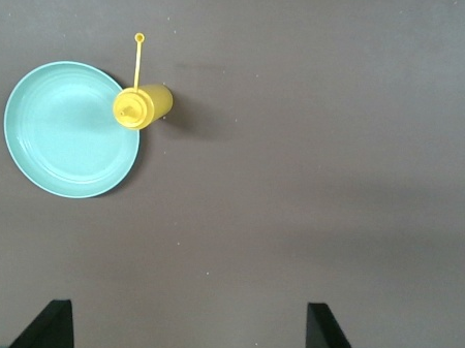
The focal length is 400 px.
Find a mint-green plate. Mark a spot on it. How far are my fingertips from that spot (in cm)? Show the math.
Where the fingertips would meet: at (193, 311), depth ~ 16.4 cm
Mint-green plate: at (66, 143), depth ~ 59.3 cm
Ahead = object depth - fingertip depth = 59.3 - 16.4 = 42.9 cm
Right of the fingertips ~ -21.7 cm
Down from the fingertips ~ -9.4 cm
Distance = sqrt(ahead**2 + right**2 + down**2) = sqrt(42.9**2 + (-21.7)**2 + (-9.4)**2) = 49.0 cm
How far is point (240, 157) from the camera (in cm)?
59.2
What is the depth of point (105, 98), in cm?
57.5
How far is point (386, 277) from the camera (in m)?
0.619
